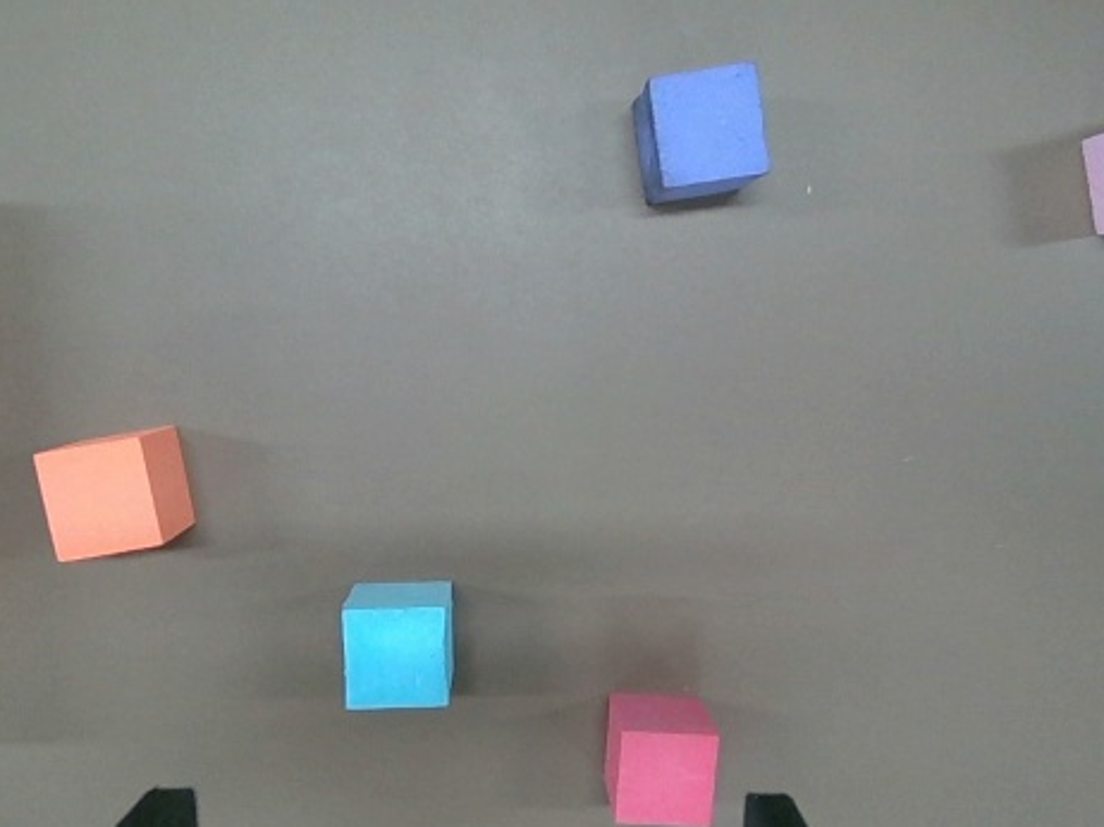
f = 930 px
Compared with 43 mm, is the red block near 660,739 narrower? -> nope
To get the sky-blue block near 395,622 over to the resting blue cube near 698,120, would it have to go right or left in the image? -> right
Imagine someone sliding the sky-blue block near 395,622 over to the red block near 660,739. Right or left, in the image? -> right
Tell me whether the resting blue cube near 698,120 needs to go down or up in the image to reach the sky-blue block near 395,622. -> down
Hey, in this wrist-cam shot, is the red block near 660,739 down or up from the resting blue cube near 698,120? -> down
